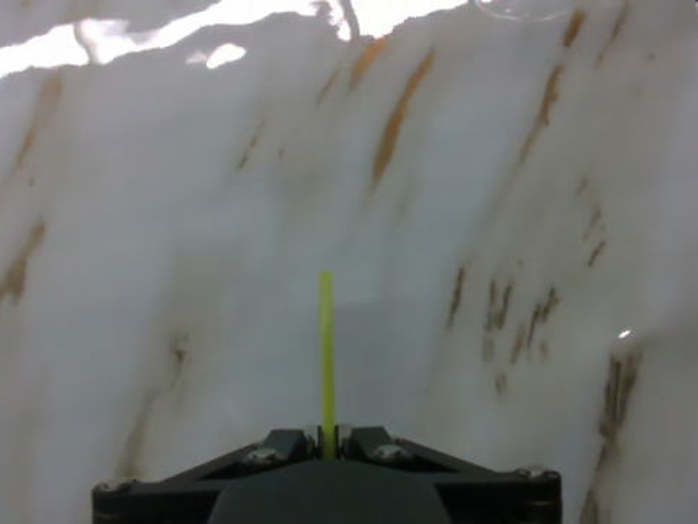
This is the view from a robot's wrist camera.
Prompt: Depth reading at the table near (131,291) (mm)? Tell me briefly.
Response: About 291 millimetres from the camera.

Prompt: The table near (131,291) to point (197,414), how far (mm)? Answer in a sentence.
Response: It's about 61 millimetres.

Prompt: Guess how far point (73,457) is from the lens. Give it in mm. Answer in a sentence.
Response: It's about 281 millimetres away.

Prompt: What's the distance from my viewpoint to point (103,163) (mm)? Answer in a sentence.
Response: That's 300 millimetres.

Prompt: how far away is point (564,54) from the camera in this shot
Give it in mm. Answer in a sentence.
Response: It's roughly 307 millimetres from the lens.

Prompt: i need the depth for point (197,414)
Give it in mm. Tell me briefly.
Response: 283 millimetres from the camera.

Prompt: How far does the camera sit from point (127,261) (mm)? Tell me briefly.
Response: Looks like 293 millimetres.

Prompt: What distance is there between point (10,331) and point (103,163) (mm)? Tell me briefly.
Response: approx 85 millimetres

